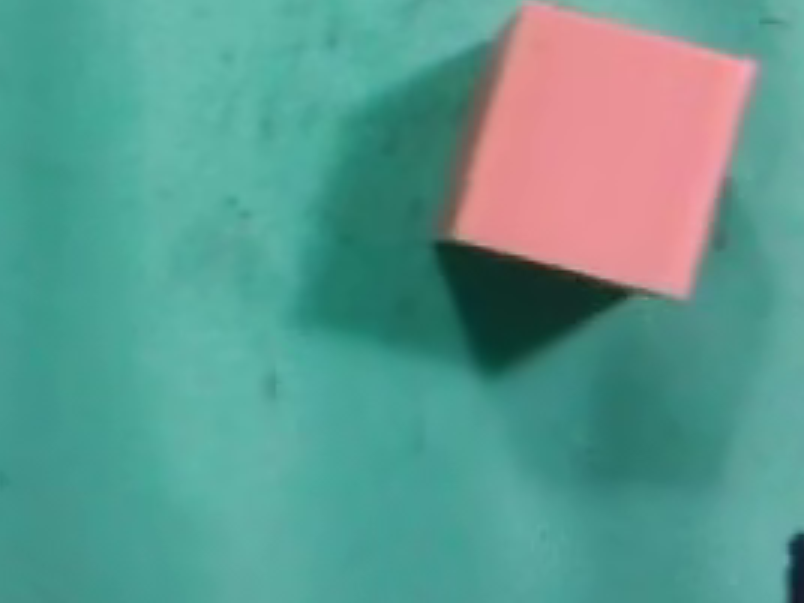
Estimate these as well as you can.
What width must the gripper clear to close on the cube (centimetres)?
=> 3.1 centimetres
